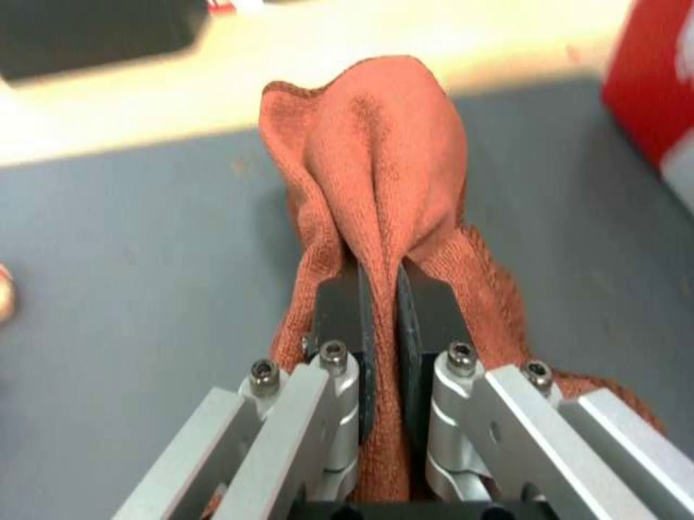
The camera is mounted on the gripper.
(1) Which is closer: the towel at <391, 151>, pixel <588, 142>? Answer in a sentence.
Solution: Comparing how far the towel at <391, 151> and pixel <588, 142> are from the camera, the nearer is the towel at <391, 151>.
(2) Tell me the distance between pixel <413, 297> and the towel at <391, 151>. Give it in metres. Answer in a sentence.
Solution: The 3D distance between pixel <413, 297> and the towel at <391, 151> comes to 0.052 m.
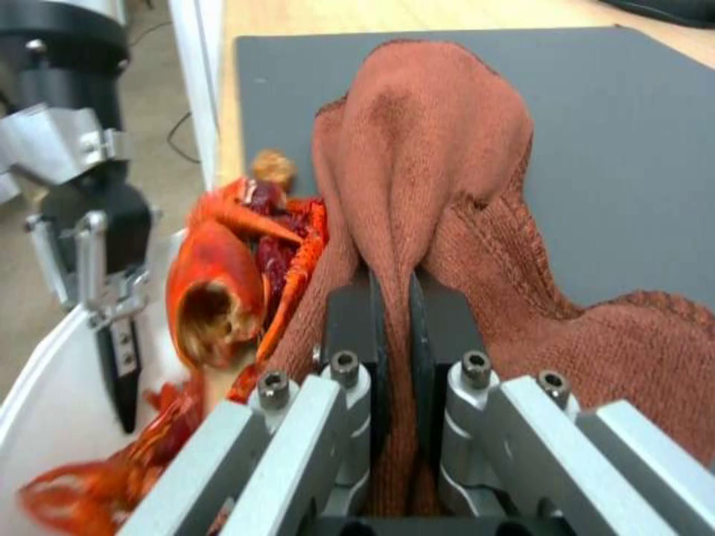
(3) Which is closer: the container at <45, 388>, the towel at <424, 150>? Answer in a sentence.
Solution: Comparing how far the container at <45, 388> and the towel at <424, 150> are from the camera, the nearer is the towel.
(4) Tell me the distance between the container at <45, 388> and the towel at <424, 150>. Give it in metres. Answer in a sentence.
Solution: The 3D distance between the container at <45, 388> and the towel at <424, 150> comes to 0.220 m.
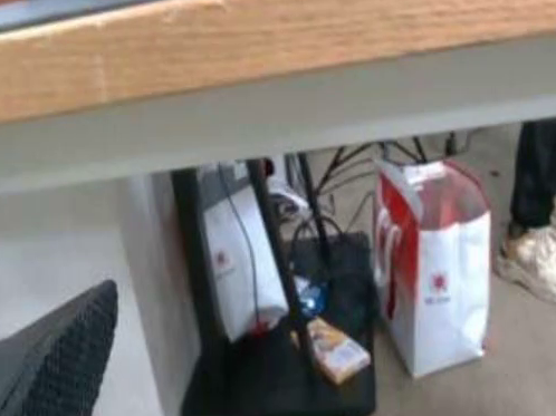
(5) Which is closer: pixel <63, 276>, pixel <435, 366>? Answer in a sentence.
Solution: Comparing how far pixel <63, 276> and pixel <435, 366> are from the camera, the nearer is pixel <63, 276>.
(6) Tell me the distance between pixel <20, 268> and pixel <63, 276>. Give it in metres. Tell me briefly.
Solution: The 3D distance between pixel <20, 268> and pixel <63, 276> comes to 0.080 m.
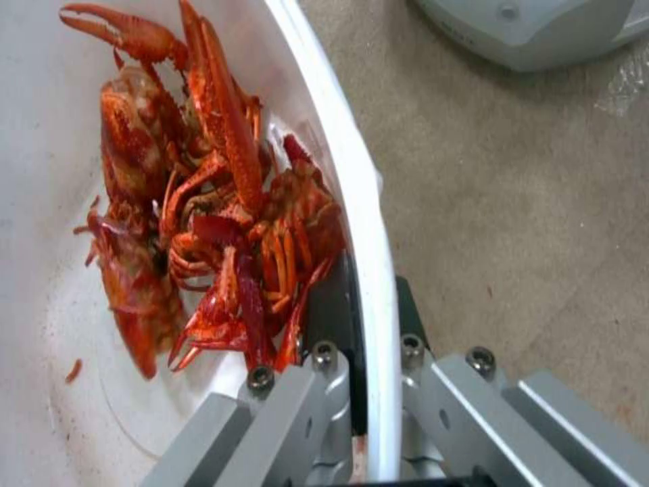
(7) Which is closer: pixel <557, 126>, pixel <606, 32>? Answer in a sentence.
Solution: Comparing how far pixel <557, 126> and pixel <606, 32> are from the camera, the nearer is pixel <606, 32>.
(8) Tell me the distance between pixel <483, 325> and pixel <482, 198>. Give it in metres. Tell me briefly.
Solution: The 3D distance between pixel <483, 325> and pixel <482, 198> comes to 0.184 m.
